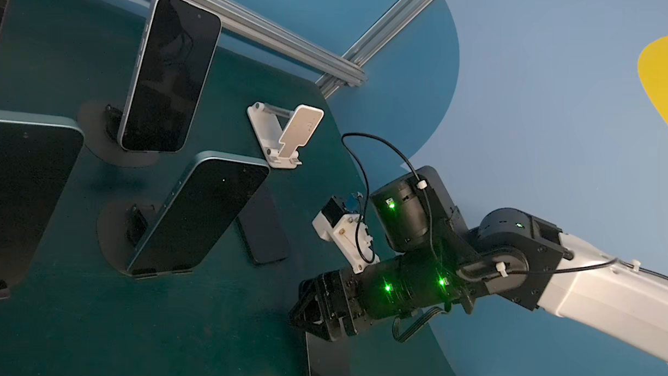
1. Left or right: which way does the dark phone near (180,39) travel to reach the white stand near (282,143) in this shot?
right
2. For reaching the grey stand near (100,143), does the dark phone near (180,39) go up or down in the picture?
down
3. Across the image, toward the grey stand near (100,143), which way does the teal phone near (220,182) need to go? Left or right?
left
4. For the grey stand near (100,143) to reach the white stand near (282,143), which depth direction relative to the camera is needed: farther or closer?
farther
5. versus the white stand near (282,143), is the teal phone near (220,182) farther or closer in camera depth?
closer
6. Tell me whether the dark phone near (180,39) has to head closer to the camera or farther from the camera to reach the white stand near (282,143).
farther
